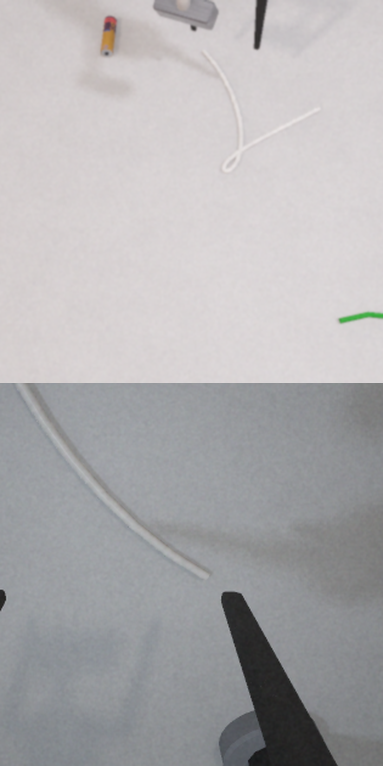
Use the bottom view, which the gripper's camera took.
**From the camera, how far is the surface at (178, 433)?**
17.8 centimeters.

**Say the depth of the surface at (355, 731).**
33.8 centimeters.

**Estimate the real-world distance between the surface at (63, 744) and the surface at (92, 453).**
26.4 centimeters.

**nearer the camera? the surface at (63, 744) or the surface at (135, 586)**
The surface at (135, 586).

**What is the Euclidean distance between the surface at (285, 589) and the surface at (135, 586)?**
10.3 centimeters.

